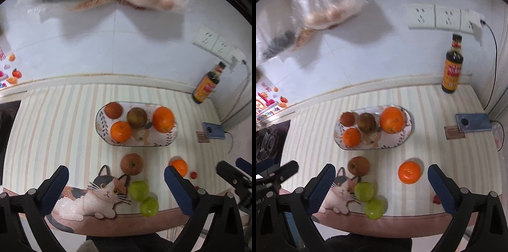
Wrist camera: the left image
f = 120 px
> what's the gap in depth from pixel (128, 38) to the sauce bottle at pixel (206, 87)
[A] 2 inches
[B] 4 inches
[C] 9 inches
[B] 4 inches
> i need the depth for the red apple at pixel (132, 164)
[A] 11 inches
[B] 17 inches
[A] 11 inches
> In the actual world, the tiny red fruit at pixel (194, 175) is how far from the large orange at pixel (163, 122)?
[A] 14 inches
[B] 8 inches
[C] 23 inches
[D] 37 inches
[B] 8 inches
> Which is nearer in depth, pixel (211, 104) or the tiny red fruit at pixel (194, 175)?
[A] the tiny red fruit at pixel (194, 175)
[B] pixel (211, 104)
[A] the tiny red fruit at pixel (194, 175)
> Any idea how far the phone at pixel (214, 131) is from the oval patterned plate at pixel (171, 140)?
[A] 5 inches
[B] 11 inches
[B] 11 inches
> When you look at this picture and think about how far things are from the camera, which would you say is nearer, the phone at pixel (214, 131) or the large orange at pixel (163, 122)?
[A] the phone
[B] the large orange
[B] the large orange
